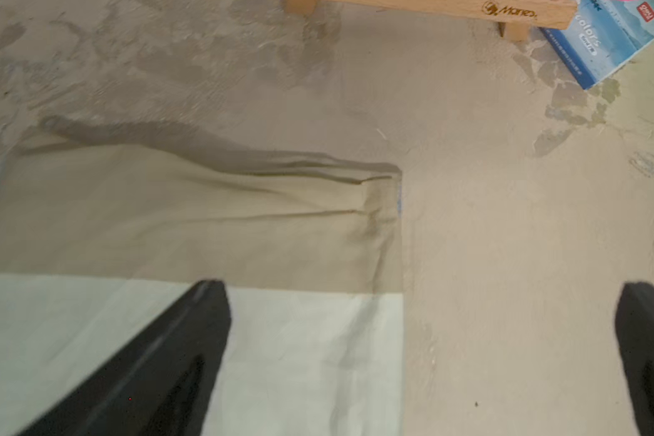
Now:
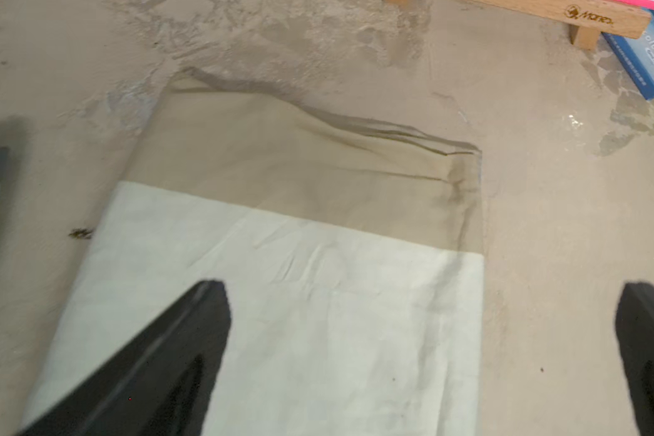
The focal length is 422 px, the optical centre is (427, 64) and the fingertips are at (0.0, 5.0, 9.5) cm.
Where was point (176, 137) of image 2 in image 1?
[25, 210]
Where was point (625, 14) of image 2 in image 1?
[548, 5]
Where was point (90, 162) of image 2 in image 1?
out of view
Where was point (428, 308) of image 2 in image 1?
[340, 363]
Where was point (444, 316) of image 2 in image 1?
[358, 372]
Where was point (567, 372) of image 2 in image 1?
[505, 402]
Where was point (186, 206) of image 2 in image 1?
[43, 289]
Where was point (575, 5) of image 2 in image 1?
[492, 1]
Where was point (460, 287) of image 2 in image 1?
[376, 335]
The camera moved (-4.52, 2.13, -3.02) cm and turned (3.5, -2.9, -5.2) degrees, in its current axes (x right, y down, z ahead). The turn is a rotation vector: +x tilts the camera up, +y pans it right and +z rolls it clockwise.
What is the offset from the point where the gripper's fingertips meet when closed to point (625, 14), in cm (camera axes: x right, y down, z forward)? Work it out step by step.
Match in image 1: (548, 5)
Lens distortion: small
Without the rotation = (548, 5) rotated by (-3.5, 2.9, 5.2) degrees = (574, 43)
Shift in x = 574 - 625 = -51 px
Pixels from centre = 574 - 427 = 147 px
Depth = (focal length * move right - pixels from centre * move ahead) / shift = (422 * (-4.52) - 147 * (-3.02)) / (-51) = (-1907.44 - (-443.94)) / (-51) = -1463.5 / (-51) = 28.7 cm
Right of the camera: about 13.6 cm
Down from the camera: about -3.2 cm
Offset = (right, down, depth) - fingertips = (13.6, -3.2, 28.7) - (0.0, 5.0, 9.5) = (13.6, -8.2, 19.2) cm
If I closed now, would that point be between the fingertips? no
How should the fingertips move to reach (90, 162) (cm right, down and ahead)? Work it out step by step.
Match in image 1: out of view, so can't triangulate
Depth by eye: about 23.7 cm
Right of the camera: about -19.0 cm
Down from the camera: about 5.2 cm
Offset = (right, down, depth) - fingertips = (-19.0, 5.2, 23.7) - (0.0, 5.0, 9.5) = (-19.0, 0.2, 14.2) cm
If I closed now, would that point be between the fingertips? no
